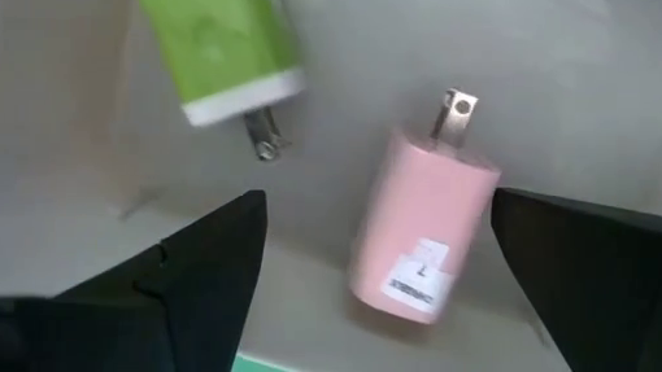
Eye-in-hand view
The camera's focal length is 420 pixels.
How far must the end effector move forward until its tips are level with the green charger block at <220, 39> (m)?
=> About 0.012 meters
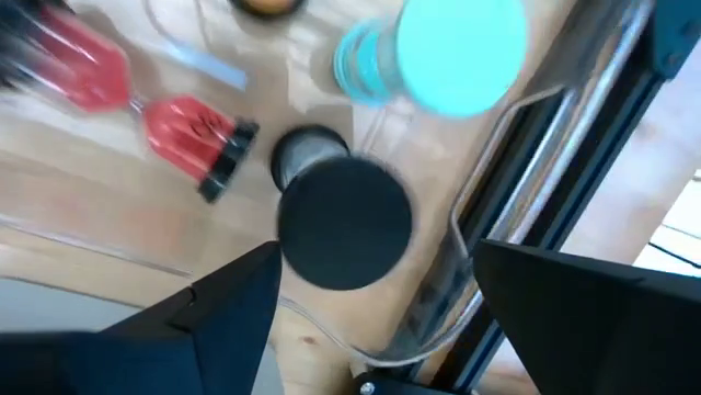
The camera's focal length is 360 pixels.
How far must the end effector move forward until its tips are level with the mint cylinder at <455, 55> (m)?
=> About 0.018 meters
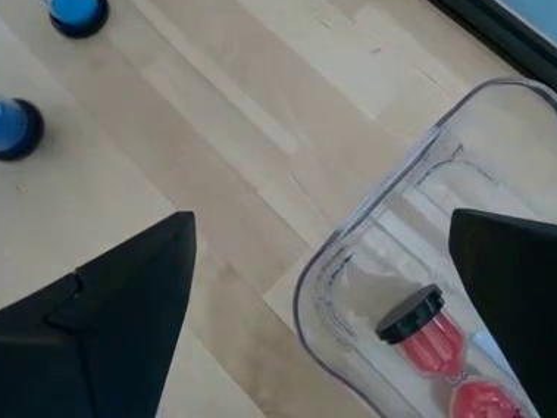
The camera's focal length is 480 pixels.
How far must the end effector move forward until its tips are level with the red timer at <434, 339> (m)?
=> About 0.118 meters
